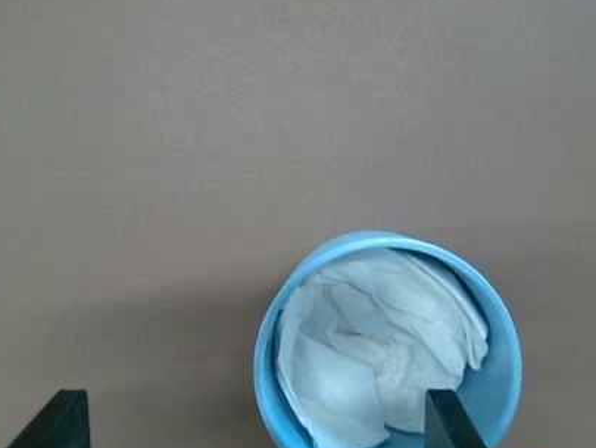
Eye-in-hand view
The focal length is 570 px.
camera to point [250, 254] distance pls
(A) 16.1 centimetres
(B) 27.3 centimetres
(B)
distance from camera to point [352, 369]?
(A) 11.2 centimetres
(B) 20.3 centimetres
(B)
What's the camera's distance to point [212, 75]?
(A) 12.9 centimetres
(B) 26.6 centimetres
(B)
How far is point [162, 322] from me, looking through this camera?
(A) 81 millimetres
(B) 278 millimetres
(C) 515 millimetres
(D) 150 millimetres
(B)
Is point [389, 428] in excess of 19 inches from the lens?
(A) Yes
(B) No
(B)
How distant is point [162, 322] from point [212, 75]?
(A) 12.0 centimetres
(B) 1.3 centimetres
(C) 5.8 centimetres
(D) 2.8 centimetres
(A)
